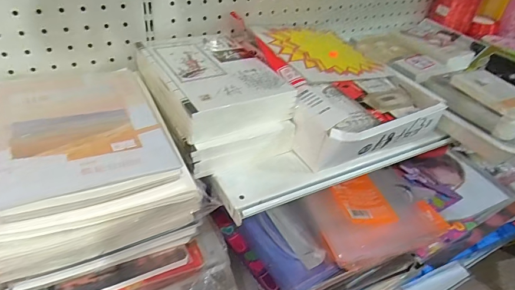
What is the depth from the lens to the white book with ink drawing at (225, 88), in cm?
47.7
